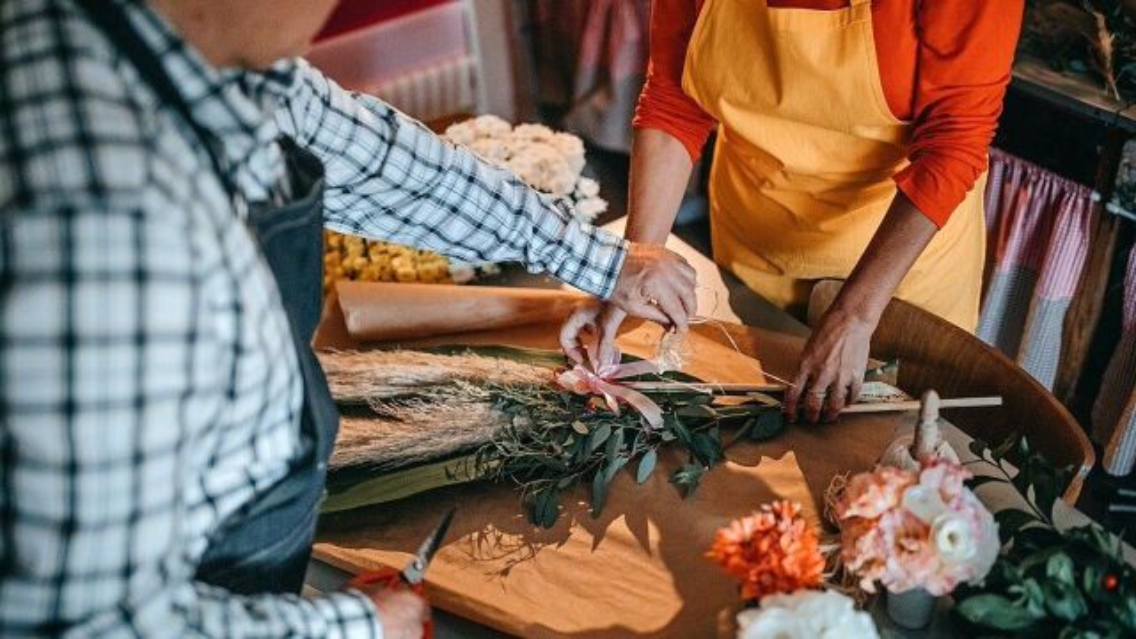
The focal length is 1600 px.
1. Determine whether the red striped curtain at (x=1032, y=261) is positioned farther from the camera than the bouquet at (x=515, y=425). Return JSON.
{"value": true}
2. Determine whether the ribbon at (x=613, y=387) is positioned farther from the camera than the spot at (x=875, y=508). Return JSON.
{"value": true}
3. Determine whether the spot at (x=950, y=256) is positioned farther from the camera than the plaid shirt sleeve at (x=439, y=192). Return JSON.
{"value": true}
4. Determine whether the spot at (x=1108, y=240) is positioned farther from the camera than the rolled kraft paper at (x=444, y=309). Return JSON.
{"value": true}
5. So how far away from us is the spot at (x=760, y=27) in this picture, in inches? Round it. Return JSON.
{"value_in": 75}
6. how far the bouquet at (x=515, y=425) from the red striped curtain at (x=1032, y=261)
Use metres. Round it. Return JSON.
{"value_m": 1.28}
